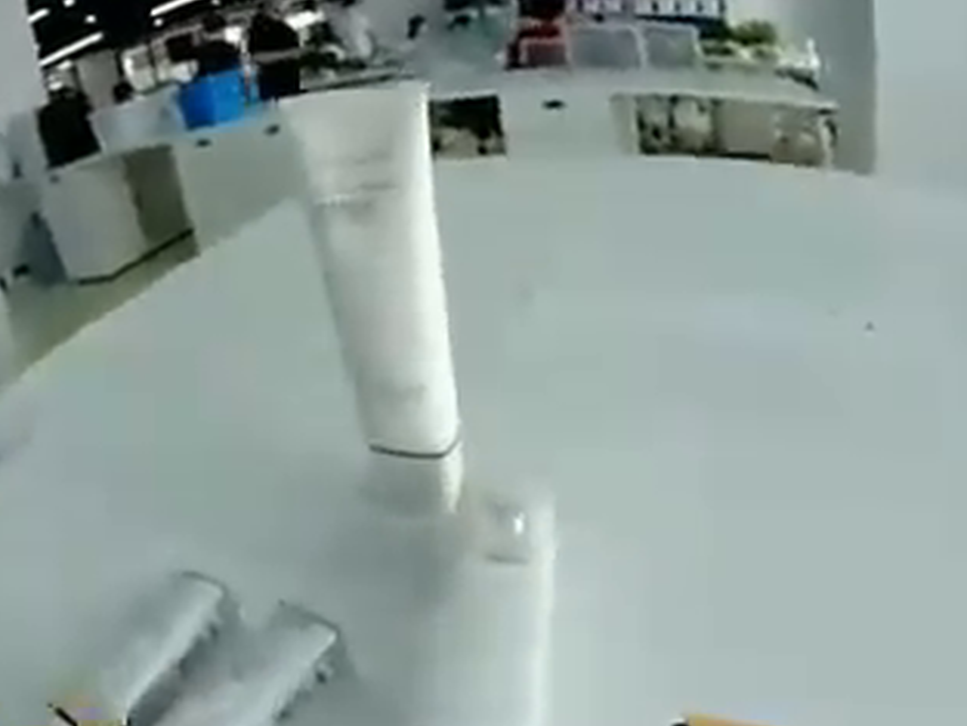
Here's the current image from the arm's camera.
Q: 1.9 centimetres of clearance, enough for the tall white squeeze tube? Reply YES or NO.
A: NO.
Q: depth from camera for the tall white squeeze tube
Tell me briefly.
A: Roughly 23.8 centimetres from the viewpoint.
